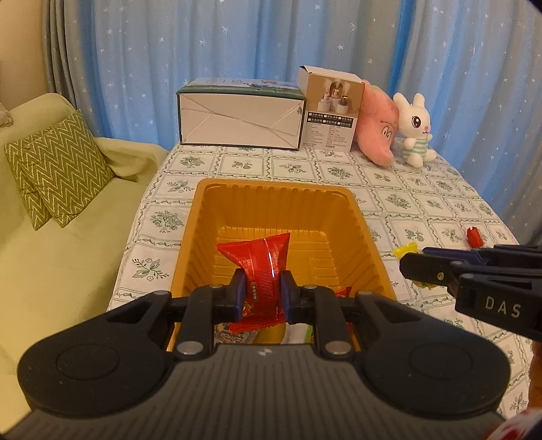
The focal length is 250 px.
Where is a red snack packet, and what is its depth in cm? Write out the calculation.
Pixel: (261, 267)
Edge pixels: (253, 239), (265, 328)
Size in the image = √((265 − 253)² + (328 − 239)²) = 90 px
Actual size ≈ 5.7 cm
Depth = focal length × actual size ÷ size in the image = 250 × 5.7 ÷ 90 = 15.8 cm
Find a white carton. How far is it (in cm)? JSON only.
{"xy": [241, 114], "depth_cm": 50.6}
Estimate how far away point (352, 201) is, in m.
0.330
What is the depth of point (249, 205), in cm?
34.7
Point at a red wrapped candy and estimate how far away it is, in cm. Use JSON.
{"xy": [474, 235], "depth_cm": 35.2}
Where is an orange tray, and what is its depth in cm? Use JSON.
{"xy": [203, 216], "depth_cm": 29.8}
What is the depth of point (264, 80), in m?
0.610
